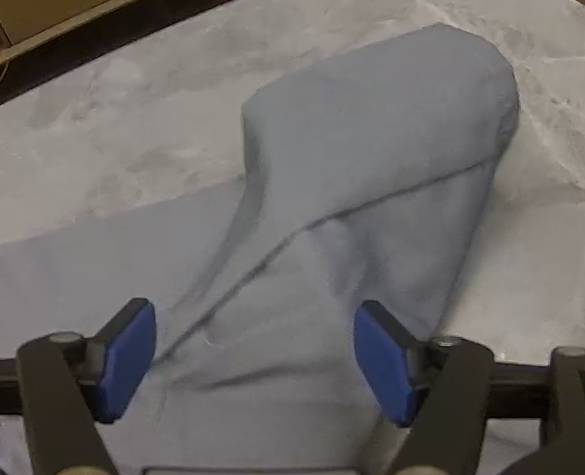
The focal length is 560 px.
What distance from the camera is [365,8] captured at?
418mm

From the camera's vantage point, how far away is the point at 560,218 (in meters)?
0.254

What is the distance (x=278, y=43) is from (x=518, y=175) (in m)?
0.213

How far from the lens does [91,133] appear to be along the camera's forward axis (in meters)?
0.387

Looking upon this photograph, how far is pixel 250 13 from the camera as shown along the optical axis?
1.488 feet

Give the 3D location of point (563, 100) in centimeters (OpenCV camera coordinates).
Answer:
(16.0, -7.7, 30.4)

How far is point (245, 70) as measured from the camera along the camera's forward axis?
39.4cm

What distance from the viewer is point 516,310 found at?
229 millimetres

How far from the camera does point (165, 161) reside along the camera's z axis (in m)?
0.349

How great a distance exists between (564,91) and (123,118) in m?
0.295

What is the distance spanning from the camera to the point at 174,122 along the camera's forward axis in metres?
0.374

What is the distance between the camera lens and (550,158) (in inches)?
10.98

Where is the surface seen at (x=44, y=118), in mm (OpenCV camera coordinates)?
(-195, -92, 419)

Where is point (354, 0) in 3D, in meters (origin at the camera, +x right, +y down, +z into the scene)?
(0.051, -0.187, 0.430)
